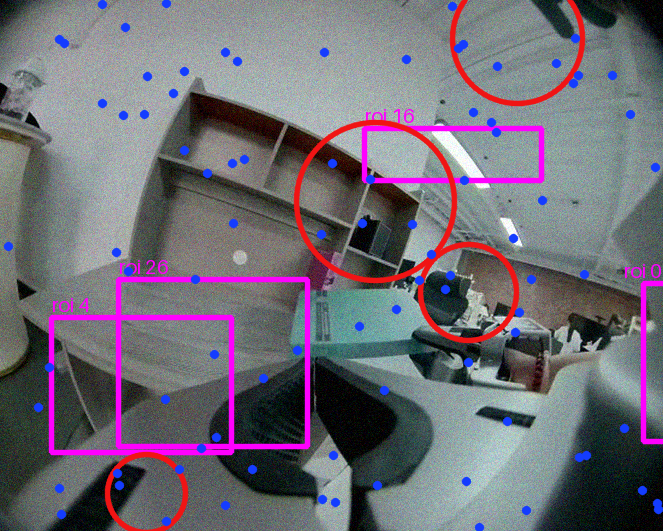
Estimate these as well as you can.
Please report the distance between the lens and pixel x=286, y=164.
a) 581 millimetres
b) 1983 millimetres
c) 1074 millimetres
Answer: a)
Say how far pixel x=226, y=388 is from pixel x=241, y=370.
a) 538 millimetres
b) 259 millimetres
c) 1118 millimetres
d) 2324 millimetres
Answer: b)
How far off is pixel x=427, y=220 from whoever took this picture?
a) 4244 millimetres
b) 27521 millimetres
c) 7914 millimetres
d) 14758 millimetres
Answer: a)
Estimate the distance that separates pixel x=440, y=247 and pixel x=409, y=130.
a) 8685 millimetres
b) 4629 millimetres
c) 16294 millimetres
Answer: b)
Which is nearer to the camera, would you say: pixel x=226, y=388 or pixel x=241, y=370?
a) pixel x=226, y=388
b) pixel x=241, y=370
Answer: a)
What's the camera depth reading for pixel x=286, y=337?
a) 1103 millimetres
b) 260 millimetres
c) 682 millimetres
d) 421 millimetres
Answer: d)
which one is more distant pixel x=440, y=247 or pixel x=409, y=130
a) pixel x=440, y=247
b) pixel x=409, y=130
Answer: a)
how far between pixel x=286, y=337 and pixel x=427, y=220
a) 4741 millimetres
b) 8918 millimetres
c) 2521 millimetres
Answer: a)
